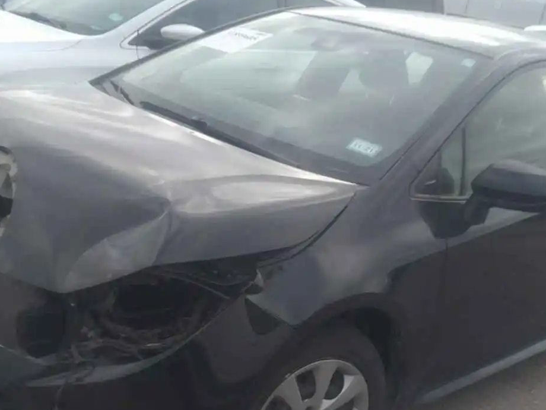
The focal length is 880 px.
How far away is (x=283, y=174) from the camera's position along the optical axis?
3.07m

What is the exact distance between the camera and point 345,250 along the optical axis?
9.55 feet

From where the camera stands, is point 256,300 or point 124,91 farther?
point 124,91

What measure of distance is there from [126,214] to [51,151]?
46cm

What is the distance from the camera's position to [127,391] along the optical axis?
2491mm

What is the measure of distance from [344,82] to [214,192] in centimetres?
122

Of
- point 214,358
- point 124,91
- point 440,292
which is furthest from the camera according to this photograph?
point 124,91

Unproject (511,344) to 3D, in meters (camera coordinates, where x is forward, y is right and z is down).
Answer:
(3.96, 1.08, 0.63)

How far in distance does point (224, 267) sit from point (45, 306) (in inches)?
22.1

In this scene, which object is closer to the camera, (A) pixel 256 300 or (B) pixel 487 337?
(A) pixel 256 300

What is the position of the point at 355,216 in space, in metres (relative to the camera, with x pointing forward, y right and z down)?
(2.99, 0.28, 0.04)

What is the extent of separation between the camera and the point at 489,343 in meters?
3.77

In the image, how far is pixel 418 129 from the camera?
3358 millimetres

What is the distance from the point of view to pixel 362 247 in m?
2.97

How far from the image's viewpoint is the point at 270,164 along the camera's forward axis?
3168 millimetres

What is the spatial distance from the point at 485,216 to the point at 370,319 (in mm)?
657

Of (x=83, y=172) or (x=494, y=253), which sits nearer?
(x=83, y=172)

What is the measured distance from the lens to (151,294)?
269 cm

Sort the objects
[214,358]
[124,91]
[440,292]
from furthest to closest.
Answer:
[124,91]
[440,292]
[214,358]

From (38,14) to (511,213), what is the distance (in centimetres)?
450

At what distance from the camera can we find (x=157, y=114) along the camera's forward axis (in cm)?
364

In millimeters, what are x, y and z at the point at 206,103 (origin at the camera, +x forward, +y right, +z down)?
(3739, -277, -423)

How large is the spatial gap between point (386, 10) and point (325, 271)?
85.2 inches
